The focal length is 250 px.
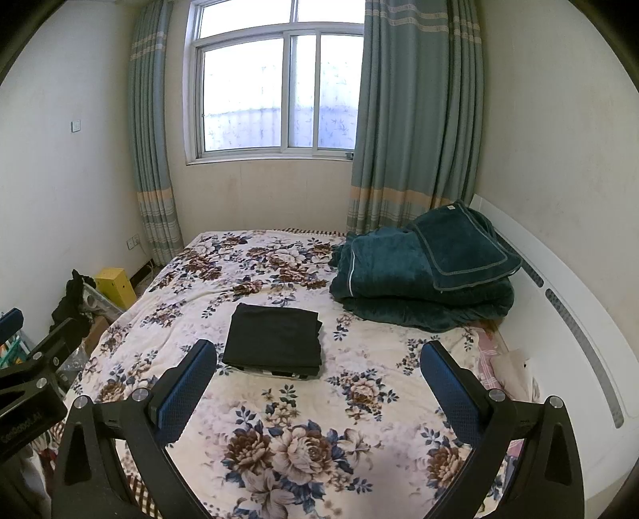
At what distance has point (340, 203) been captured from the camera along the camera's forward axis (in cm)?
173.6

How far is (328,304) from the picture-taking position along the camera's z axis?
1.251 meters

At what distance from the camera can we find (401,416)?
2.455 feet

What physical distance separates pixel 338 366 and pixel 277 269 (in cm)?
73.8

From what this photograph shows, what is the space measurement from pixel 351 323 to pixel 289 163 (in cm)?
115.7

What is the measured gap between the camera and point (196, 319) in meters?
1.122

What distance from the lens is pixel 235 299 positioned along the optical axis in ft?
4.123

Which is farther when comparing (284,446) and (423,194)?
(423,194)

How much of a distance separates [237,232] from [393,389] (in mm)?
1590

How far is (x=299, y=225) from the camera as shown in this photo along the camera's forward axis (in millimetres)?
1849

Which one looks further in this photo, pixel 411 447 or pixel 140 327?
pixel 140 327

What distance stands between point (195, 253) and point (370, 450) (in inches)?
62.89

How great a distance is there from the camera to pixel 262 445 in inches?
25.75

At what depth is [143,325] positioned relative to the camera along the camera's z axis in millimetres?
1047

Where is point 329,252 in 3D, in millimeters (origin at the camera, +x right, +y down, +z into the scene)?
(93, -81, 1654)

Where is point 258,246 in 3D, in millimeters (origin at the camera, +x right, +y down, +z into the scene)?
(-407, -135, 1719)

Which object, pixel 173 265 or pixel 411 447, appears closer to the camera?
pixel 411 447
